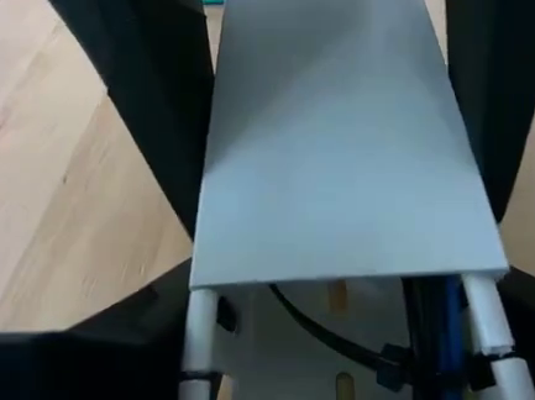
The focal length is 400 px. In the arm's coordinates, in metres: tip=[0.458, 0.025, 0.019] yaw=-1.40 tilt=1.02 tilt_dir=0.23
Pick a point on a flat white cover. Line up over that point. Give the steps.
Flat white cover: at (332, 141)
Going straight down, the gripper lands at: (336, 251)
Error right in the picture: about 0.001 m
Error up in the picture: about 0.004 m
Picture right, in the arm's axes = (cos(yaw), sin(yaw)) = (cos(-1.40), sin(-1.40)) = (0.170, -0.985)
Picture up, in the arm's axes = (-sin(yaw), cos(yaw)) = (0.985, 0.170)
Move = error right * picture right + error up * picture up = 0.001 * (0.170, -0.985) + 0.004 * (0.985, 0.170) = (0.004, 0.000) m
New position = tip + move = (0.458, 0.025) + (0.004, 0.000) = (0.462, 0.025) m
Length of the move = sqrt(0.004^2 + 0.000^2) = 0.004 m
Lined up already (within 0.02 m)? 0.004 < 0.02, so yes
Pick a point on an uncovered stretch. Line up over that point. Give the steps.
Uncovered stretch: at (433, 325)
Going straight down, the gripper lands at: (336, 251)
Error right in the picture: about 0.019 m
Error up in the picture: about -0.026 m
Picture right, in the arm's axes = (cos(yaw), sin(yaw)) = (cos(-1.40), sin(-1.40)) = (0.170, -0.985)
Picture up, in the arm's axes = (-sin(yaw), cos(yaw)) = (0.985, 0.170)
Move = error right * picture right + error up * picture up = 0.019 * (0.170, -0.985) + (-0.026) * (0.985, 0.170) = (-0.022, -0.023) m
New position = tip + move = (0.458, 0.025) + (-0.022, -0.023) = (0.436, 0.002) m
Length of the move = sqrt((-0.022)^2 + (-0.023)^2) = 0.032 m
Lined up already (within 0.02 m)? 0.032 >= 0.02, so no
